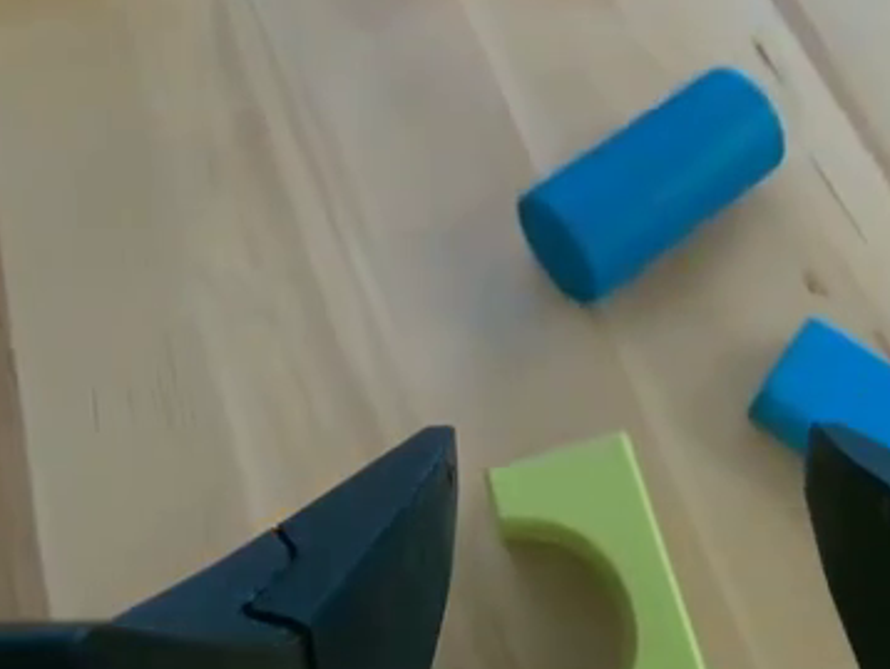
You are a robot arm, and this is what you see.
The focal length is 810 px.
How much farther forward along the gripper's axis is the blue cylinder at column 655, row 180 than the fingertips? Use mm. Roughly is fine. 89 mm
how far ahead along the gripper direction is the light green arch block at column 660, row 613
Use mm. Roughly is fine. 21 mm
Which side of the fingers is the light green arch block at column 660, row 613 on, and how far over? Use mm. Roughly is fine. 6 mm right
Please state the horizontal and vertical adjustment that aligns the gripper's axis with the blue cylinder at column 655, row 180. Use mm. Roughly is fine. 10 mm right, 20 mm up
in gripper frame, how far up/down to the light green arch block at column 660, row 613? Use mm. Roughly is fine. 44 mm down
